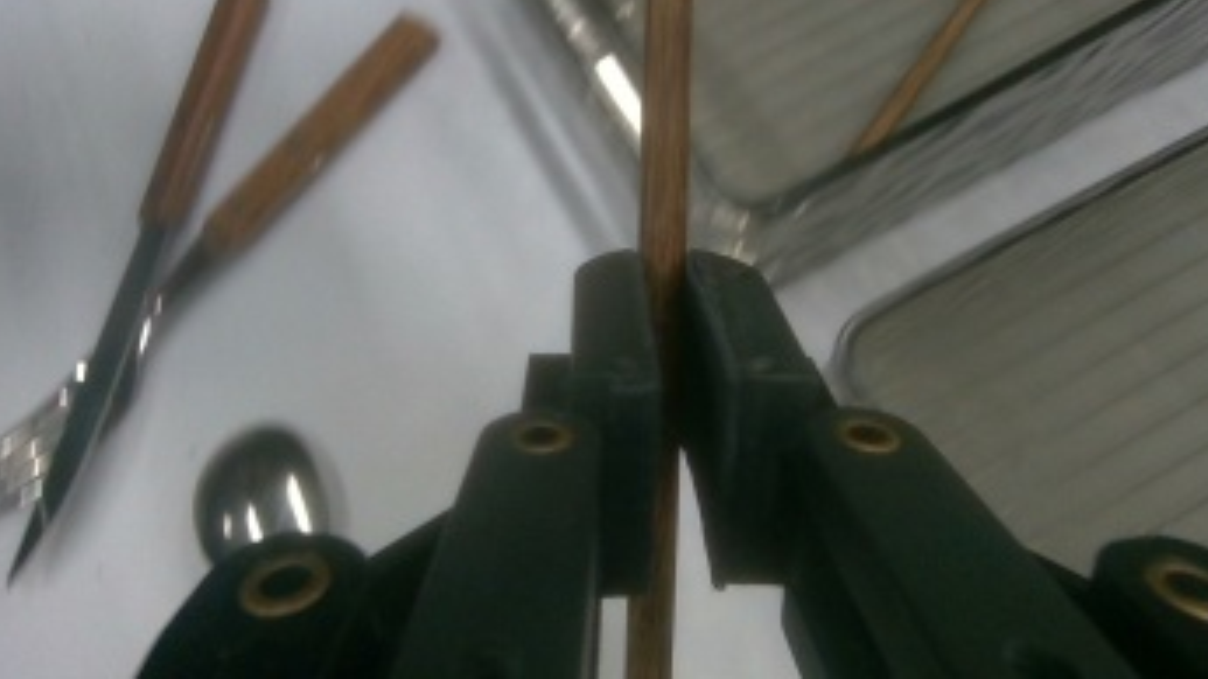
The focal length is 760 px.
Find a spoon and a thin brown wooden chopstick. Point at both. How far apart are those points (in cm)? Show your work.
Spoon: at (257, 495), depth ≈ 21.4 cm
Thin brown wooden chopstick: at (919, 78), depth ≈ 24.0 cm
Difference in the image plane ≈ 23.3 cm
Depth difference = 24.0 - 21.4 = 2.6 cm
Total distance = √(difference in the image plane² + depth difference²) = √(23.3² + 2.6²) = 23.4 cm
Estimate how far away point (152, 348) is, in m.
0.233
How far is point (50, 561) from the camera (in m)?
0.213
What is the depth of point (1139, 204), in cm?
22.4
